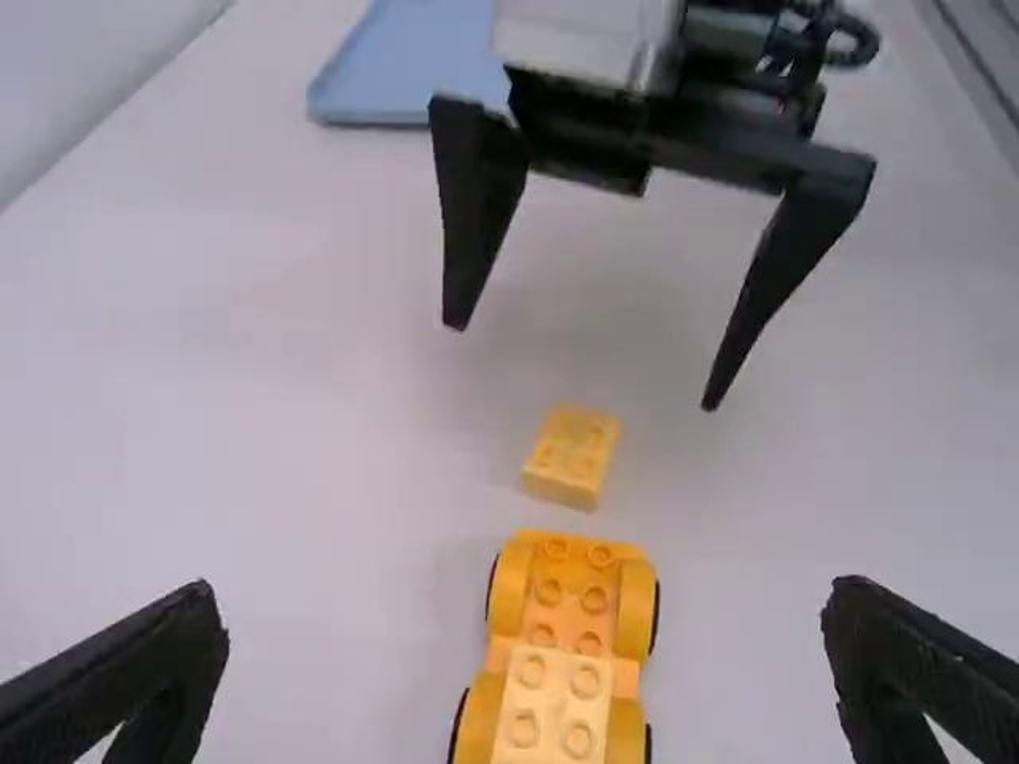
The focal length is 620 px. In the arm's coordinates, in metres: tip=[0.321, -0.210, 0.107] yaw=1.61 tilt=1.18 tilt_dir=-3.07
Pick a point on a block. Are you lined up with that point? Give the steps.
Block: pixel (567, 465)
Where the gripper would land if lowered straight down: (559, 752)
Error right in the picture ≈ 0.006 m
Error up in the picture ≈ 0.108 m
Picture right, in the arm's axes = (cos(yaw), sin(yaw)) = (cos(1.61), sin(1.61)) = (-0.039, 0.999)
Picture up, in the arm's axes = (-sin(yaw), cos(yaw)) = (-0.999, -0.039)
Move = error right · picture right + error up · picture up = 0.006 · (-0.039, 0.999) + 0.108 · (-0.999, -0.039) = (-0.108, 0.002) m
Target = tip + move = (0.321, -0.210) + (-0.108, 0.002) = (0.213, -0.208) m
Distance to move = √((-0.108)² + 0.002²) = 0.108 m
Lined up (within 0.02 m)? 0.108 ≥ 0.02, so no
